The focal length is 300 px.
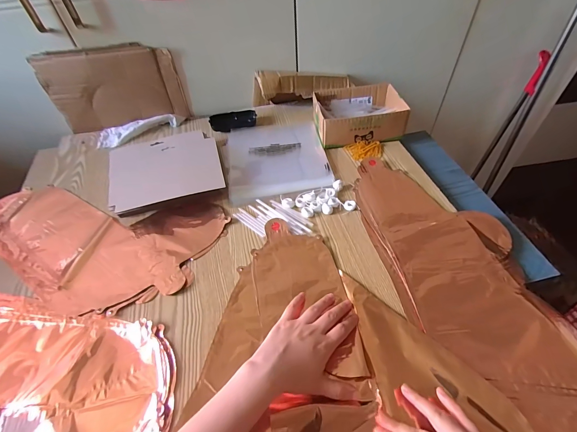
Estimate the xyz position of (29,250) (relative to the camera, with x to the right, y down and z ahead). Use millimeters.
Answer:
(-460, 62, 533)

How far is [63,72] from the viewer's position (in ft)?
2.158

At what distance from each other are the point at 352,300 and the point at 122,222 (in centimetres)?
43.9

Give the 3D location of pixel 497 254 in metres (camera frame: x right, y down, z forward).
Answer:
(0.326, 0.060, 0.467)

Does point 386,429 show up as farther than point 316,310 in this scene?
No

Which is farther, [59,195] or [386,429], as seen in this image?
[59,195]

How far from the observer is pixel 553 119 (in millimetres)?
1700

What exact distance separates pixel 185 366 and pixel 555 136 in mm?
2258

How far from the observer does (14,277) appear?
492mm

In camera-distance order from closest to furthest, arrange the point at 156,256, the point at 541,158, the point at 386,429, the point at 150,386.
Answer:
the point at 386,429 < the point at 150,386 < the point at 156,256 < the point at 541,158

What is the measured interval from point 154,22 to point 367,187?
1.854ft

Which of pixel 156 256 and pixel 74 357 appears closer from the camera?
pixel 74 357

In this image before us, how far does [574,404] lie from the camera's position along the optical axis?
33.6 centimetres

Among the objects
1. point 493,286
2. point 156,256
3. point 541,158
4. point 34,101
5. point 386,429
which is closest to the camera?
point 386,429

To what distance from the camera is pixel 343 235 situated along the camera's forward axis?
0.509 meters

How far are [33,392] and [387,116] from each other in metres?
0.721

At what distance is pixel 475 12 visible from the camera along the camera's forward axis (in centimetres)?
76.3

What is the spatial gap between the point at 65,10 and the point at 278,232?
60.1 cm

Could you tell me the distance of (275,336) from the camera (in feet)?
1.196

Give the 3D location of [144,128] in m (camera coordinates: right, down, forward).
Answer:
(-0.362, -0.220, 0.751)

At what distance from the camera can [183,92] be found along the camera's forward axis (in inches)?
29.25

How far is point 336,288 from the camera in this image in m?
0.443

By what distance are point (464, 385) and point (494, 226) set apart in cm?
26.7
